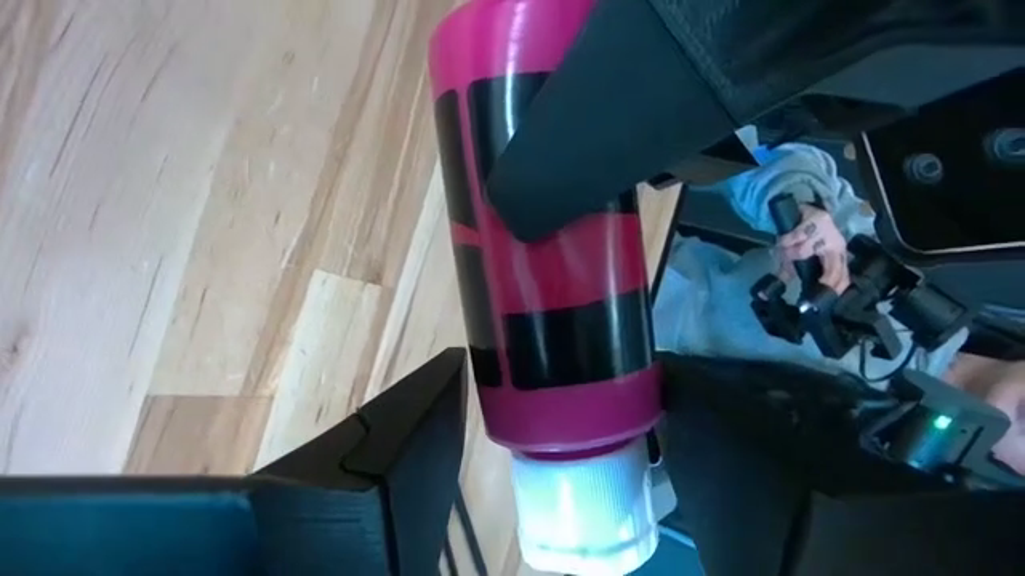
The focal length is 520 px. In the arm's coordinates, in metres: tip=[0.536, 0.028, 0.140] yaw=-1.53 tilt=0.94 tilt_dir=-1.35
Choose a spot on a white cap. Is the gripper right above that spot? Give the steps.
White cap: at (588, 512)
Where the gripper would land: (264, 305)
Gap right in the image ≈ -0.016 m (as if seen from straight overhead; perspective puts the point's pixel right of the landing spot)
Gap up in the image ≈ -0.017 m
Image right, in the arm's axes = (cos(yaw), sin(yaw)) = (cos(-1.53), sin(-1.53)) = (0.041, -0.999)
Image up, in the arm's axes = (-sin(yaw), cos(yaw)) = (0.999, 0.041)
Move = gap right × image right + gap up × image up = -0.016 × (0.041, -0.999) + (-0.017) × (0.999, 0.041) = (-0.018, 0.015) m
New position = tip + move = (0.536, 0.028) + (-0.018, 0.015) = (0.518, 0.043) m
Distance to move = √((-0.018)² + 0.015²) = 0.023 m
Lined up (within 0.02 m)? 0.023 ≥ 0.02, so no
